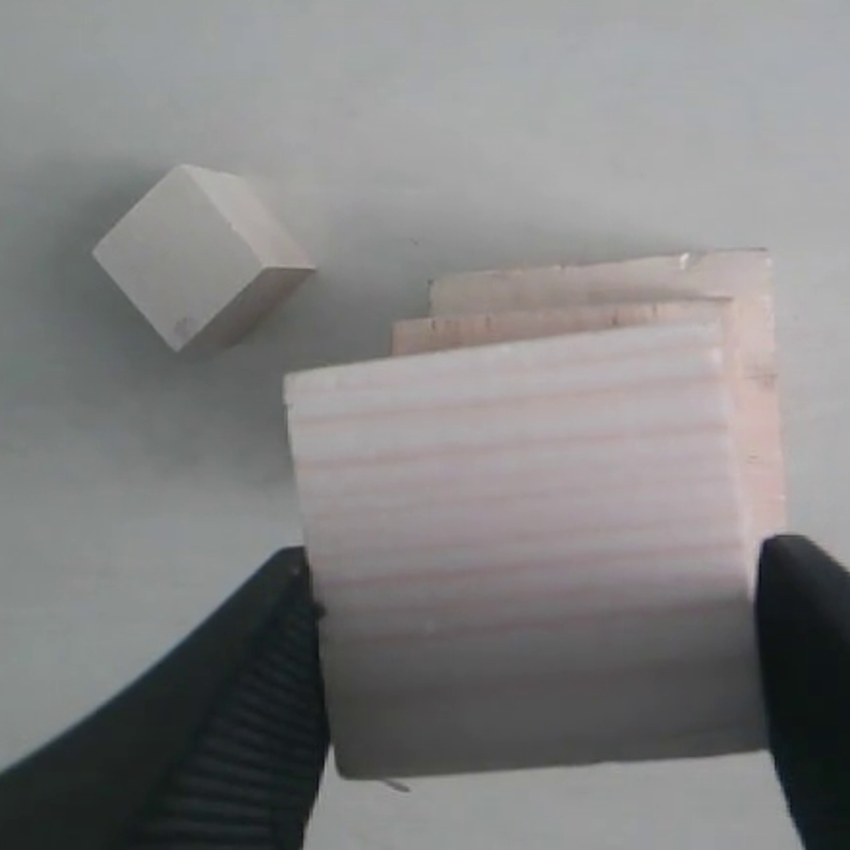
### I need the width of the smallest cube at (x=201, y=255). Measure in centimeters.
5.2 cm

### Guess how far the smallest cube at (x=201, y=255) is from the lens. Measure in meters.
0.282 m

